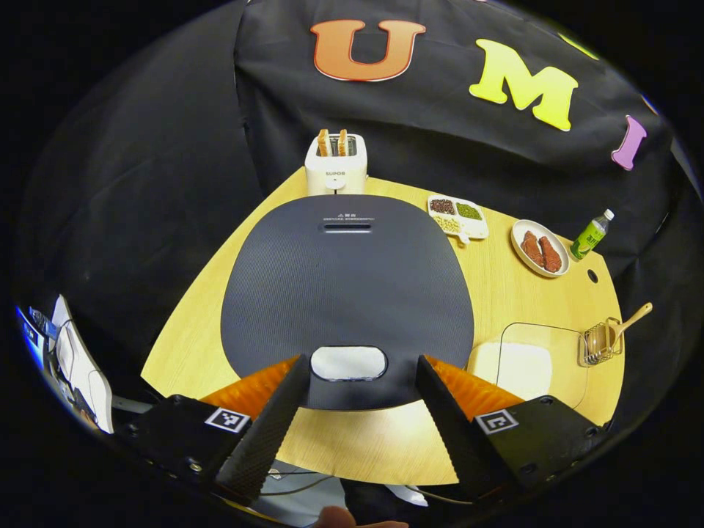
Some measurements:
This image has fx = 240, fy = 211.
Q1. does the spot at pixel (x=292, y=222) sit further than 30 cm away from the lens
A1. No.

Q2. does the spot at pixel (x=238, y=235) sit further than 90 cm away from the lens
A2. No.

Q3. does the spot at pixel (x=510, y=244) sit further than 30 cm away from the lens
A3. Yes.

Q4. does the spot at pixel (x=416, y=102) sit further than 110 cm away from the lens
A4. No.

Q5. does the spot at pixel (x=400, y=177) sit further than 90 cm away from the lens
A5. No.

